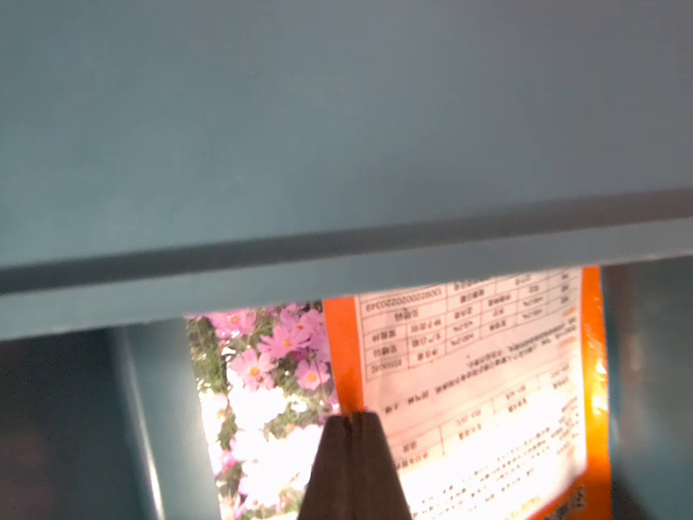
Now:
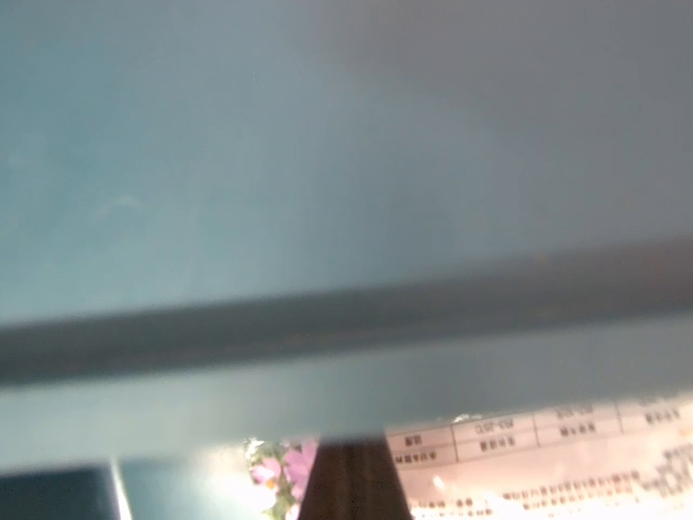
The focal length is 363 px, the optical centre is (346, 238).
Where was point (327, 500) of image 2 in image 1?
on the gripper
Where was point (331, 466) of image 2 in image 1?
on the gripper
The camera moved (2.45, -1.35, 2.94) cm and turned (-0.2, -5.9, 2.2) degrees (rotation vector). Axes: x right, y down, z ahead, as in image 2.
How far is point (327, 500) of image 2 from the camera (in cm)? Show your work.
In image 1: it moves with the camera, so can't triangulate
Depth by eye: about 6.5 cm
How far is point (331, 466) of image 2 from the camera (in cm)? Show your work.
In image 1: it moves with the camera, so can't triangulate
Depth by eye: about 7.4 cm
